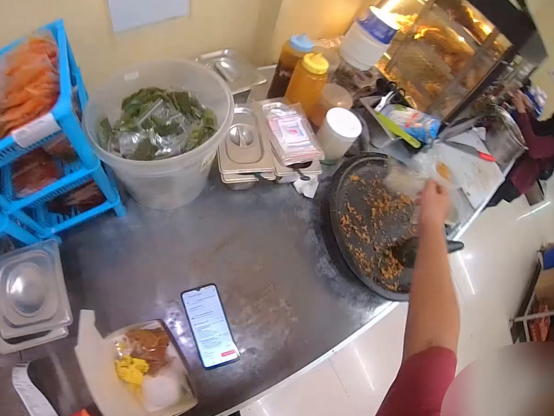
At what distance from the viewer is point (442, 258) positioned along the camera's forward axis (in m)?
0.407

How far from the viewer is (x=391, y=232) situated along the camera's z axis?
2.200 ft

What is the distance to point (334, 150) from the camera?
2.181 ft

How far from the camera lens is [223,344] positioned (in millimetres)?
500

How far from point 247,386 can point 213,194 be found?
1.407ft

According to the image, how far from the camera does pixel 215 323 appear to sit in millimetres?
515

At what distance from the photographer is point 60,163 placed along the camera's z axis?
39.9 cm

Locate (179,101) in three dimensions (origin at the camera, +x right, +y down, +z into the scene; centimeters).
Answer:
(-19.0, -22.0, 52.0)

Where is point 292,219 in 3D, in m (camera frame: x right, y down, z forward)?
(0.036, 0.027, 0.661)

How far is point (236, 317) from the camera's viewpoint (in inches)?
21.04

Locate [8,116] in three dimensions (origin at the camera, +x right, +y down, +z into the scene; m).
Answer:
(-0.345, -0.136, 0.229)

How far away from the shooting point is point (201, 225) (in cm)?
59.8

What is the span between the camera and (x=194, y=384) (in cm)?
44.0

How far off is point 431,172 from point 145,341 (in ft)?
2.972
